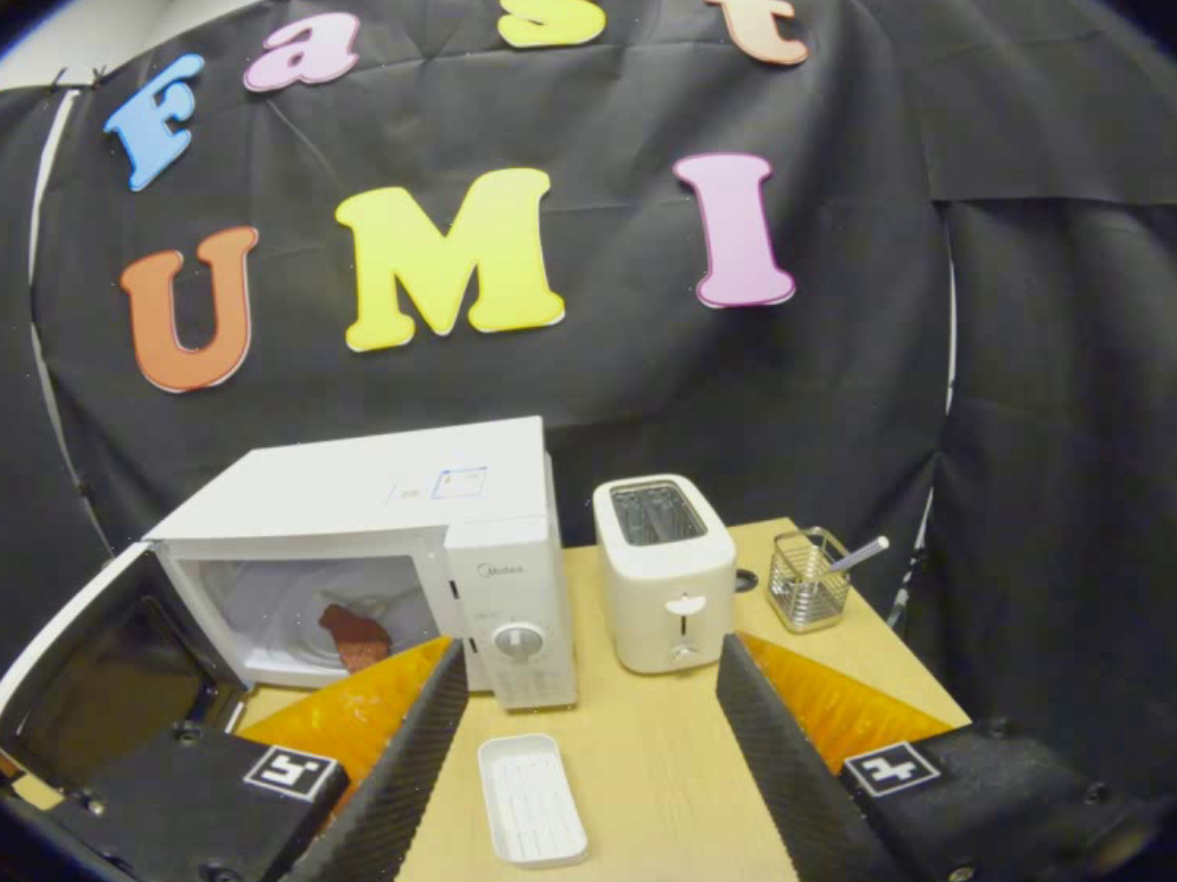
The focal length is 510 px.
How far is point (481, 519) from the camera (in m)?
0.381
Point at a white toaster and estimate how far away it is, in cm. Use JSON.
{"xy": [668, 544], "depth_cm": 48.2}
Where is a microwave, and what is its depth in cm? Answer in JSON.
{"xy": [394, 525], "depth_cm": 38.1}
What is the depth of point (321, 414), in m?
0.775
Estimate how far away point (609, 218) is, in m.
0.735
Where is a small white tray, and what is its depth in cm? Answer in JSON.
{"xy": [527, 798], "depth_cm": 32.8}
